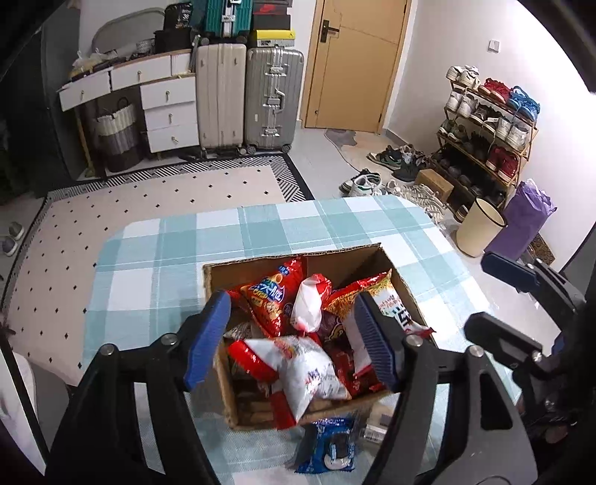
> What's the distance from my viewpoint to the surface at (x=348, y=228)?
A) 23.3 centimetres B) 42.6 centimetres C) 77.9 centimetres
B)
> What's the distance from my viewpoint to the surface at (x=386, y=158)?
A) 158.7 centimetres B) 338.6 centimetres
A)
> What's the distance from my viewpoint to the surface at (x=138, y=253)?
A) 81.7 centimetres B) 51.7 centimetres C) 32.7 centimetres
C)
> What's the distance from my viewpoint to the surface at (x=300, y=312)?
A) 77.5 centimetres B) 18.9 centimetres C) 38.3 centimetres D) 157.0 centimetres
B)
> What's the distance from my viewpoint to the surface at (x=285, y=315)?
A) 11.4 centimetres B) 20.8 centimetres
B)
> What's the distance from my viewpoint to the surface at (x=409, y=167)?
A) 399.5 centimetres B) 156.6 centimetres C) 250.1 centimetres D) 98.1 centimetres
B)
